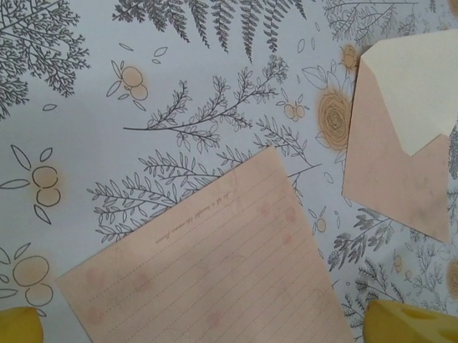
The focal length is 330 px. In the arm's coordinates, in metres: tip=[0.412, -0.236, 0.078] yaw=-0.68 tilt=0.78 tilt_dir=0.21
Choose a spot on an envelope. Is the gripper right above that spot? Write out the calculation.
Envelope: pixel (404, 108)
Where the gripper would land: (127, 293)
Error right in the image ≈ 0.248 m
Error up in the image ≈ 0.137 m
Image right, in the arm's axes = (cos(yaw), sin(yaw)) = (cos(-0.68), sin(-0.68)) = (0.778, -0.629)
Image up, in the arm's axes = (-sin(yaw), cos(yaw)) = (0.629, 0.778)
Move = error right × image right + error up × image up = 0.248 × (0.778, -0.629) + 0.137 × (0.629, 0.778) = (0.279, -0.049) m
New position = tip + move = (0.412, -0.236) + (0.279, -0.049) = (0.691, -0.285) m
Length of the move = √(0.279² + (-0.049)²) = 0.283 m
Lined up (within 0.02 m)? 0.283 ≥ 0.02, so no
